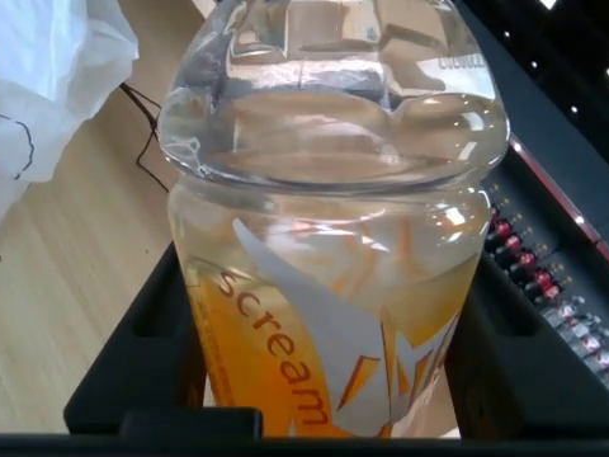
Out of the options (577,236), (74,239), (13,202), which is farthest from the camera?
(577,236)

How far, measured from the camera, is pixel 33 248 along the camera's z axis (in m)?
0.252

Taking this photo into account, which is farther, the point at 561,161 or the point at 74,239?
the point at 561,161

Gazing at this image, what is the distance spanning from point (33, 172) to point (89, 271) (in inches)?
3.27

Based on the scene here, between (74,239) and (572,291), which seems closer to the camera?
(74,239)

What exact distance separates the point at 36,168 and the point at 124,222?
13.5 cm

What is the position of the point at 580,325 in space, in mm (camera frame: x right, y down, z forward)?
(1029, 364, 1559)

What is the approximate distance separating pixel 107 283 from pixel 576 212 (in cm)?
169.4

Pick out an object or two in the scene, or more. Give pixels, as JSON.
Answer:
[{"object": "bottle", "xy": [329, 254]}]

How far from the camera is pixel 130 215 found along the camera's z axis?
373 mm

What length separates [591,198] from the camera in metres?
1.596

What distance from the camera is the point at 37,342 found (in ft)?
0.698

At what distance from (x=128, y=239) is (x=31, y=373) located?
6.33 inches

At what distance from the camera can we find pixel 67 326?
23.6 centimetres

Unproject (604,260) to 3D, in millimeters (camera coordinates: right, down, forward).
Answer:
(1089, 118, 1520)

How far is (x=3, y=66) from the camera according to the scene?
0.246 meters

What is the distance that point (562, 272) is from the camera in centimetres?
163.3

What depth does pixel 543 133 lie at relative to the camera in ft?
5.521
